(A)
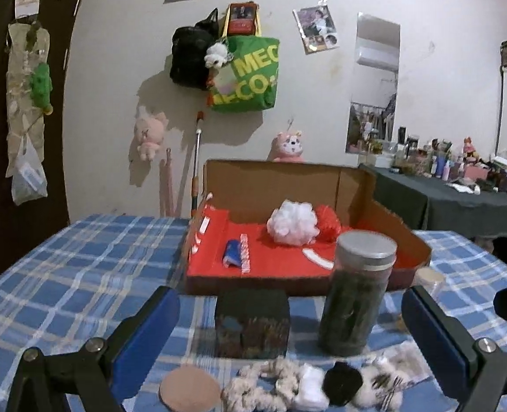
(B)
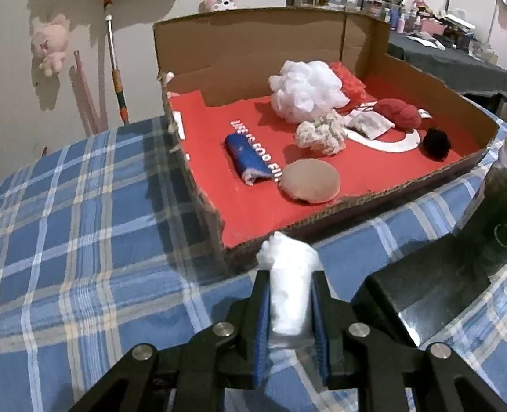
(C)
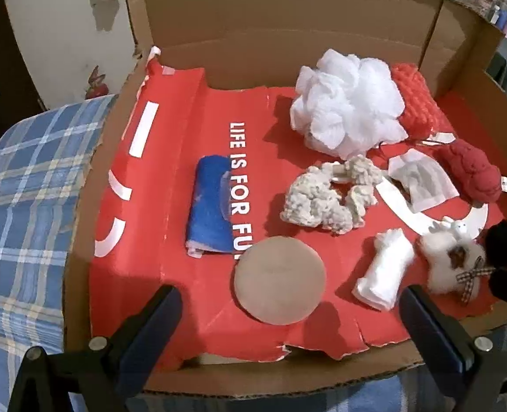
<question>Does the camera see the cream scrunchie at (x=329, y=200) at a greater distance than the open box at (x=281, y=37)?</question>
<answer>No.</answer>
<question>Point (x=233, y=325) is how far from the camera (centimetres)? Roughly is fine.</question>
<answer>15 centimetres.</answer>
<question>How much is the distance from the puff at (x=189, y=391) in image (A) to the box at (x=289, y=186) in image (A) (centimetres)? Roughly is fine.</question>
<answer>44 centimetres.</answer>
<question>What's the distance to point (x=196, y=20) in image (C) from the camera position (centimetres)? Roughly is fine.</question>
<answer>20 centimetres.</answer>
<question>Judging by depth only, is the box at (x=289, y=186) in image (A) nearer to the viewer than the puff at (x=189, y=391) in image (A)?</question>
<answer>No.</answer>
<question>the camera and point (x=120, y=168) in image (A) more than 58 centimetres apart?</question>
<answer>Yes.</answer>
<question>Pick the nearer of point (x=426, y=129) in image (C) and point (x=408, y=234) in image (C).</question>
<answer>Point (x=408, y=234) in image (C).</answer>
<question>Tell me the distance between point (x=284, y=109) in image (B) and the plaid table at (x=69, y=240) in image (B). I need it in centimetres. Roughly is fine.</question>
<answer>27 centimetres.</answer>
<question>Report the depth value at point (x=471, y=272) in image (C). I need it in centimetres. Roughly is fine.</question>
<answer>14 centimetres.</answer>
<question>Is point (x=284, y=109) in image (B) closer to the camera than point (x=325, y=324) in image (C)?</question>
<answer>No.</answer>
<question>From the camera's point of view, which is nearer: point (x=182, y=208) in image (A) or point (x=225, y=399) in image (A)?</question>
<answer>Point (x=225, y=399) in image (A).</answer>
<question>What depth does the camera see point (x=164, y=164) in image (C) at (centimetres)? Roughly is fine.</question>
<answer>19 centimetres.</answer>
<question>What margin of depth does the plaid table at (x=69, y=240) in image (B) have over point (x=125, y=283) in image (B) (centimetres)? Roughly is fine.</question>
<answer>3 centimetres.</answer>
